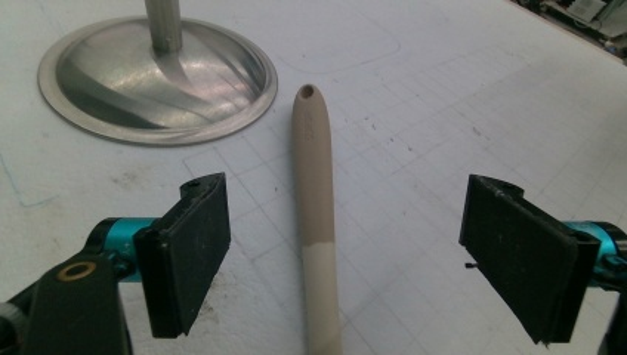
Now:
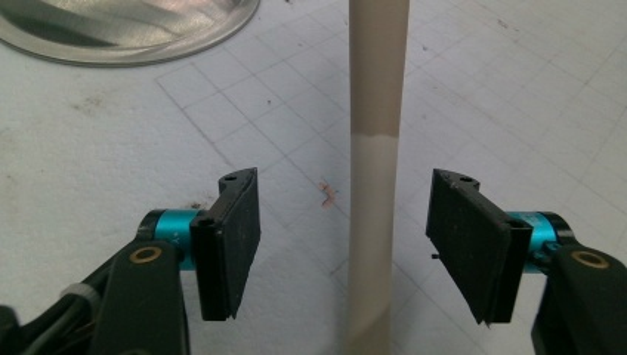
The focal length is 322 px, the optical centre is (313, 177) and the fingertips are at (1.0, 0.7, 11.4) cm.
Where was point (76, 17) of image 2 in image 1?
[124, 100]
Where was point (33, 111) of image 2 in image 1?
[80, 181]
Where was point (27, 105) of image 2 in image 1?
[75, 176]
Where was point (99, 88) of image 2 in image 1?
[136, 164]
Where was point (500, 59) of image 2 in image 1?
[472, 164]
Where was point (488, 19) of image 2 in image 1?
[465, 127]
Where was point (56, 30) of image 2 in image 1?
[107, 111]
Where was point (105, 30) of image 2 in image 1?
[147, 113]
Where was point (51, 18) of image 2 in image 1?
[106, 99]
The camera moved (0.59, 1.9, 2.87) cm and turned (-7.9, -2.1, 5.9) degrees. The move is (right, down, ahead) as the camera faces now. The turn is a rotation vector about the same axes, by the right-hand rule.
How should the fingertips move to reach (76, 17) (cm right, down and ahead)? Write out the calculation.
Match in image 1: (124, 100)
Lens distortion: small
Without the rotation = (124, 100) rotated by (7.9, 2.1, -5.9) degrees = (123, 73)
Shift in y = 73 - 17 = 56 px
Pixels from centre = 73 - 177 = -104 px
Depth = (focal length * move down - pixels from centre * move ahead) / shift = (322 * 1.9 - (-104) * 2.87) / 56 = (611.8 - (-298.48)) / 56 = 910.28 / 56 = 16.3 cm
Right of the camera ~ -12.2 cm
Down from the camera ~ -8.3 cm
From the fingertips = (right, down, depth) - fingertips = (-12.2, -8.3, 16.3) - (1.0, 0.7, 11.4) = (-13.2, -9.0, 4.9) cm
Between the fingers? no
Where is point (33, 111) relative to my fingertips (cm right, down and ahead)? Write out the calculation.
Match in image 1: (80, 181)
Lens distortion: small
Without the rotation = (80, 181) rotated by (7.9, 2.1, -5.9) degrees = (96, 160)
Shift in x = 96 - 33 = 63 px
Pixels from centre = 96 - 313 = -217 px
Depth = (focal length * move right - pixels from centre * move ahead) / shift = (322 * 0.59 - (-217) * 2.87) / 63 = (189.98 - (-622.79)) / 63 = 812.77 / 63 = 12.9 cm
Right of the camera ~ -11.4 cm
Down from the camera ~ -2.7 cm
From the fingertips = (right, down, depth) - fingertips = (-11.4, -2.7, 12.9) - (1.0, 0.7, 11.4) = (-12.4, -3.4, 1.5) cm
Between the fingers? no
